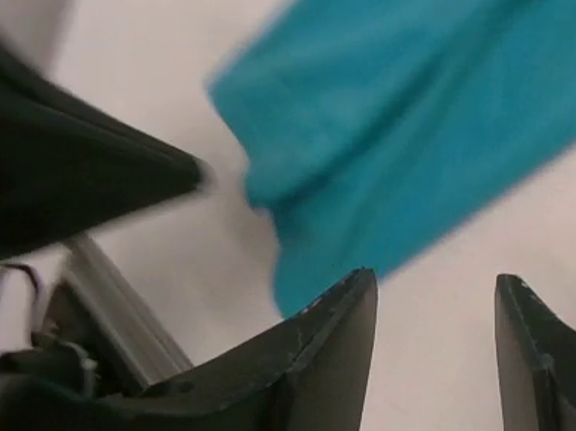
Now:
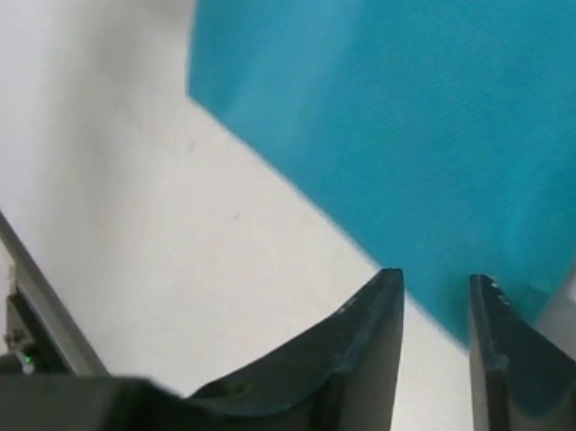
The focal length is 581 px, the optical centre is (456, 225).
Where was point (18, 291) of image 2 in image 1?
[66, 281]
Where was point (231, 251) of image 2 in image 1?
[439, 283]
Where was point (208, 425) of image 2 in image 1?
on the gripper
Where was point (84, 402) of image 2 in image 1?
on the gripper
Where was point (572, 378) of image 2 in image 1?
on the gripper
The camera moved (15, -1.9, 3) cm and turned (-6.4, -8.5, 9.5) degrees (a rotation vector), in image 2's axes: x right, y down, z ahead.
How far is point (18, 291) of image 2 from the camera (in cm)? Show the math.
Match in image 1: (66, 281)
Lens distortion: too large to triangulate
Estimated depth ≈ 54.8 cm
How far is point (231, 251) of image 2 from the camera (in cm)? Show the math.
Match in image 1: (439, 283)
Lens distortion: small
Corrected for the turn = (439, 283) rotated by (6.4, 8.5, -9.5) degrees = (530, 213)
Parallax in x = 530 - 231 = 299 px
Pixels from centre = 530 - 456 = 74 px
Depth = (focal length * move right - pixels from centre * move ahead) / parallax = (581 * 15 - 74 * 3) / 299 = (8715 - 222) / 299 = 8493 / 299 = 28.4 cm
